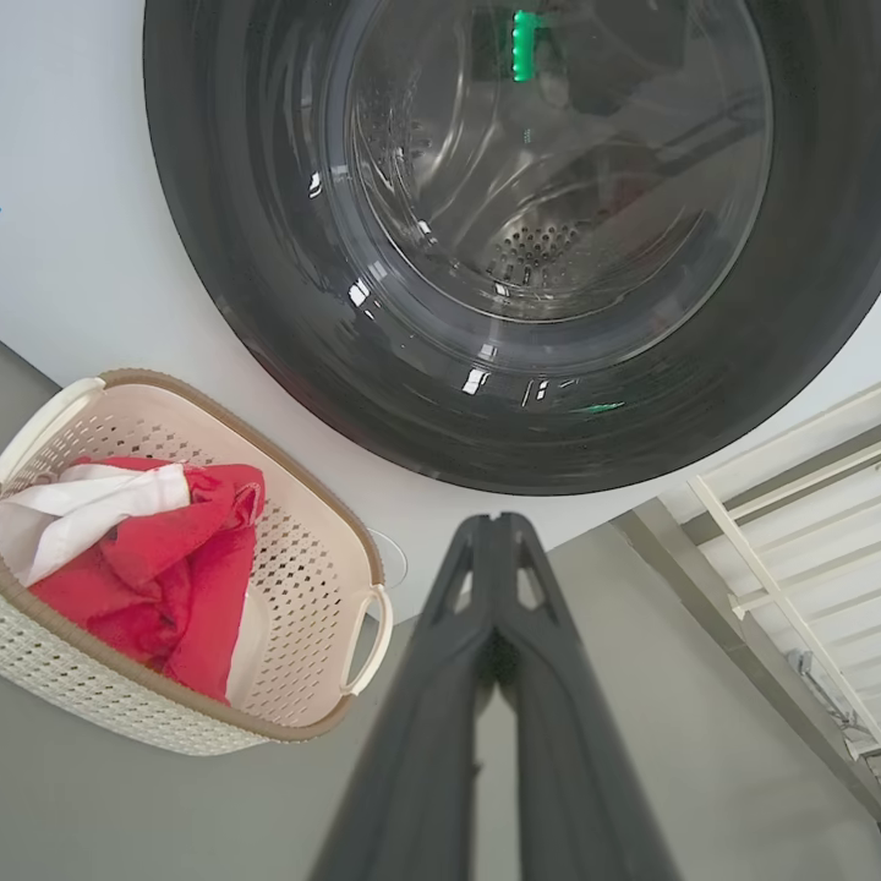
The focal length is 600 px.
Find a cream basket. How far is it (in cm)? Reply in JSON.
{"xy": [125, 414], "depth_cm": 46.1}
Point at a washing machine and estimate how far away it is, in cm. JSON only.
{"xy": [532, 240], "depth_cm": 45.3}
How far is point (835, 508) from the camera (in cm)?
169.9
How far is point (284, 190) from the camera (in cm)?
39.7
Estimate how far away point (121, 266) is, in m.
0.446
